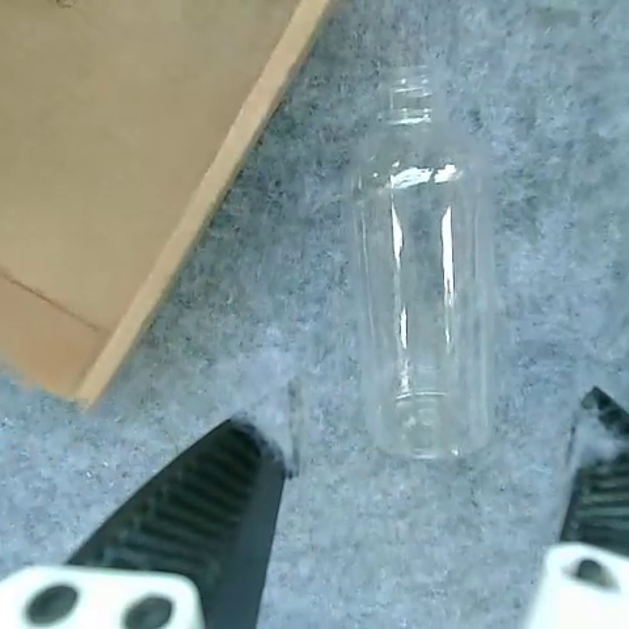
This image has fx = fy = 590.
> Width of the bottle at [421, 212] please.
45 mm
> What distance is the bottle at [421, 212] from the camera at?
189 mm
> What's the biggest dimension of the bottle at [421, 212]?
135 mm
